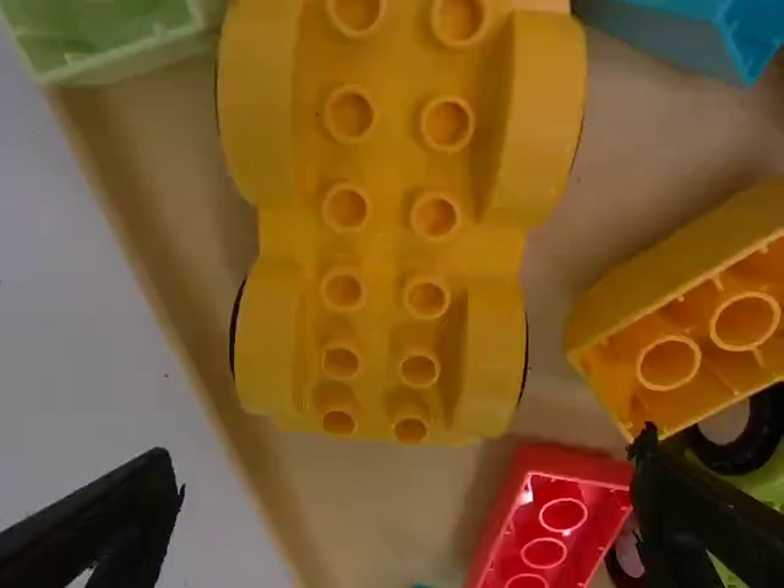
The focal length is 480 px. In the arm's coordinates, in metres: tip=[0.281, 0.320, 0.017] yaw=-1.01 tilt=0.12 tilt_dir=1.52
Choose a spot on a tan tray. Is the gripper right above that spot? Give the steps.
Tan tray: at (376, 515)
Spot straight below the gripper: (410, 431)
Error right in the image ≈ -0.013 m
Error up in the image ≈ -0.057 m
Image right, in the arm's axes = (cos(yaw), sin(yaw)) = (cos(-1.01), sin(-1.01)) = (0.532, -0.847)
Image up, in the arm's axes = (-sin(yaw), cos(yaw)) = (0.847, 0.532)
Move = error right * image right + error up * image up = -0.013 * (0.532, -0.847) + (-0.057) * (0.847, 0.532) = (-0.055, -0.019) m
Target = tip + move = (0.281, 0.320) + (-0.055, -0.019) = (0.226, 0.301) m
Length of the move = sqrt((-0.055)^2 + (-0.019)^2) = 0.058 m
Lined up (within 0.02 m)? 0.058 >= 0.02, so no
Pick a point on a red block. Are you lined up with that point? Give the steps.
Red block: at (561, 508)
Spot straight below the gripper: (410, 431)
Error right in the image ≈ 0.040 m
Error up in the image ≈ -0.036 m
Image right, in the arm's axes = (cos(yaw), sin(yaw)) = (cos(-1.01), sin(-1.01)) = (0.532, -0.847)
Image up, in the arm's axes = (-sin(yaw), cos(yaw)) = (0.847, 0.532)
Move = error right * image right + error up * image up = 0.040 * (0.532, -0.847) + (-0.036) * (0.847, 0.532) = (-0.009, -0.053) m
Target = tip + move = (0.281, 0.320) + (-0.009, -0.053) = (0.272, 0.267) m
Length of the move = sqrt((-0.009)^2 + (-0.053)^2) = 0.054 m
Lined up (within 0.02 m)? 0.054 >= 0.02, so no
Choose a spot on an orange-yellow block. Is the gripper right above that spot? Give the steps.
Orange-yellow block: at (676, 336)
Spot straight below the gripper: (410, 431)
Error right in the image ≈ 0.054 m
Error up in the image ≈ 0.024 m
Image right, in the arm's axes = (cos(yaw), sin(yaw)) = (cos(-1.01), sin(-1.01)) = (0.532, -0.847)
Image up, in the arm's axes = (-sin(yaw), cos(yaw)) = (0.847, 0.532)
Move = error right * image right + error up * image up = 0.054 * (0.532, -0.847) + 0.024 * (0.847, 0.532) = (0.049, -0.033) m
Target = tip + move = (0.281, 0.320) + (0.049, -0.033) = (0.330, 0.287) m
Length of the move = sqrt(0.049^2 + (-0.033)^2) = 0.059 m
Lined up (within 0.02 m)? 0.059 >= 0.02, so no
